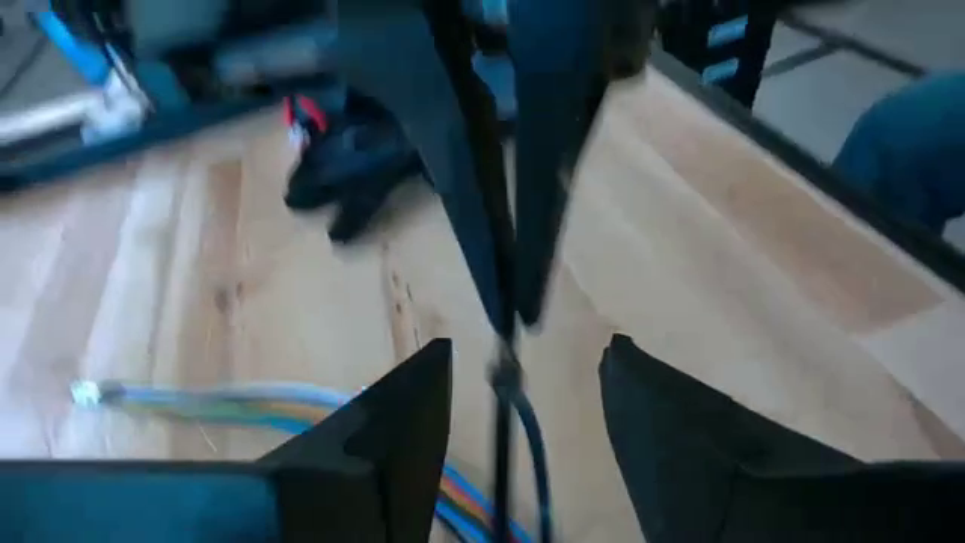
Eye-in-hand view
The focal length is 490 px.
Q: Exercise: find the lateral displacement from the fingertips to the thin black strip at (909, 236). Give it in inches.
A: 7.4 in to the right.
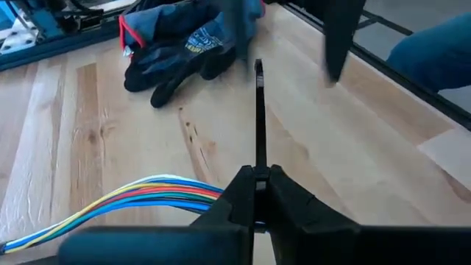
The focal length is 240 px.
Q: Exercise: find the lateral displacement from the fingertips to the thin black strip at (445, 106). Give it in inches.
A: 7.6 in to the right.
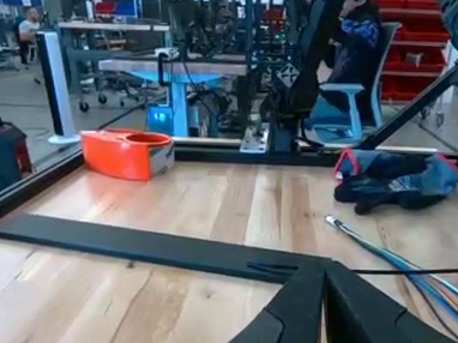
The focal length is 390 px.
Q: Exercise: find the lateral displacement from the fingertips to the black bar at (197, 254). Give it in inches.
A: 4.4 in to the left.
